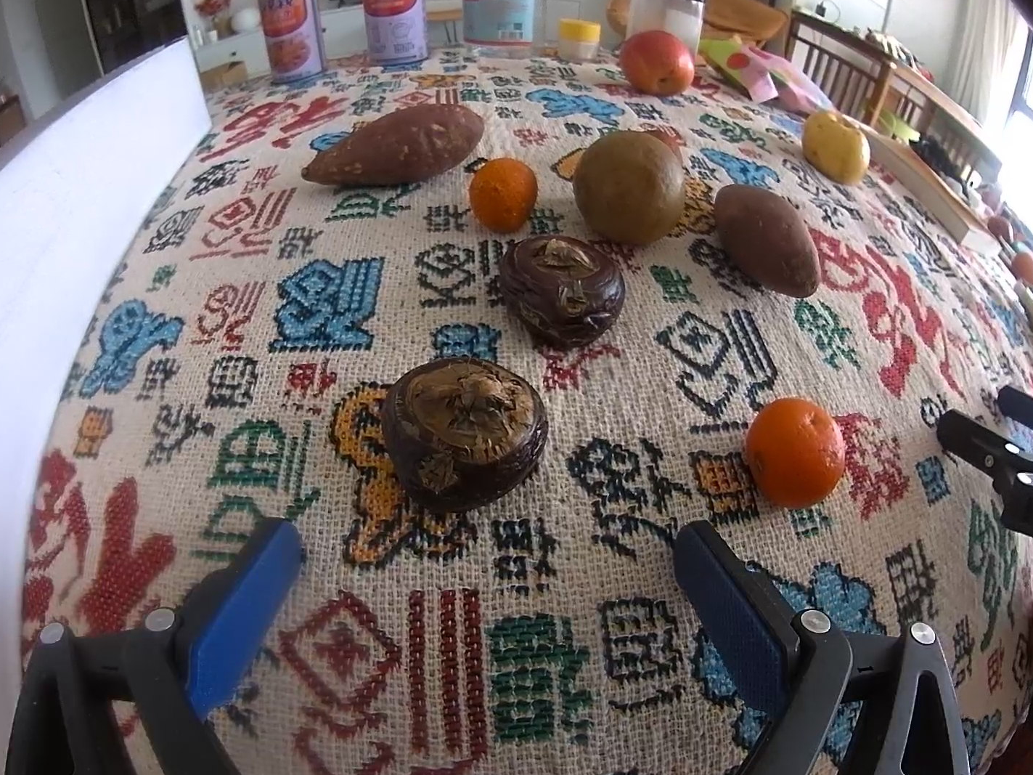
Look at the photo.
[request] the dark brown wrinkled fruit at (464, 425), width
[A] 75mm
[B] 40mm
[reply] B
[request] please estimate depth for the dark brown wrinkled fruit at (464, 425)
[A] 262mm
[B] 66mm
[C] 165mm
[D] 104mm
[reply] D
